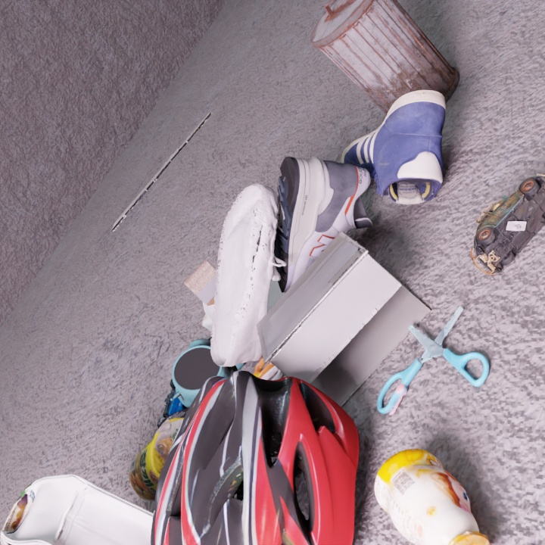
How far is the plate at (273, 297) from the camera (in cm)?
106.1
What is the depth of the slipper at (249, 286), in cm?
92.2
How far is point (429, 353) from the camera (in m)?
0.68
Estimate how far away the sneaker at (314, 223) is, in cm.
93.8
